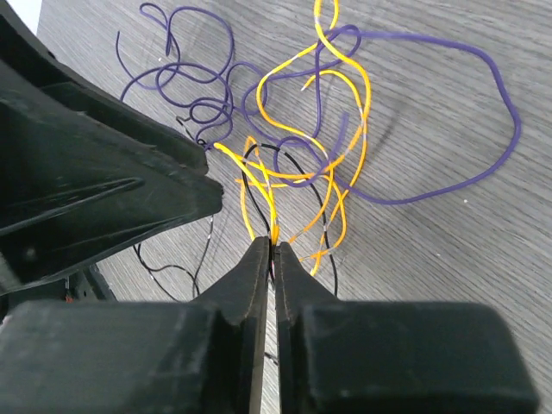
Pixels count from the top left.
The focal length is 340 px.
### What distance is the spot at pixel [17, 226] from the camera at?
About 10.7 cm

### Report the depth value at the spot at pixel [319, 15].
About 17.6 cm

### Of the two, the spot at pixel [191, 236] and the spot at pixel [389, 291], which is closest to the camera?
The spot at pixel [389, 291]

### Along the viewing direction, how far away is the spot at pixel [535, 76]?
About 12.4 cm

